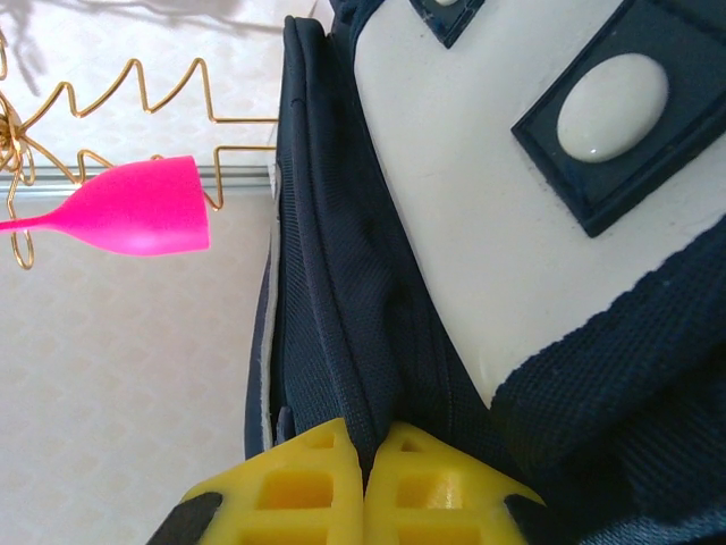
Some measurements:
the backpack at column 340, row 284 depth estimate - 9.2 cm
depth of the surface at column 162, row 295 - 68.8 cm
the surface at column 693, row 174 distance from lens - 5.3 cm
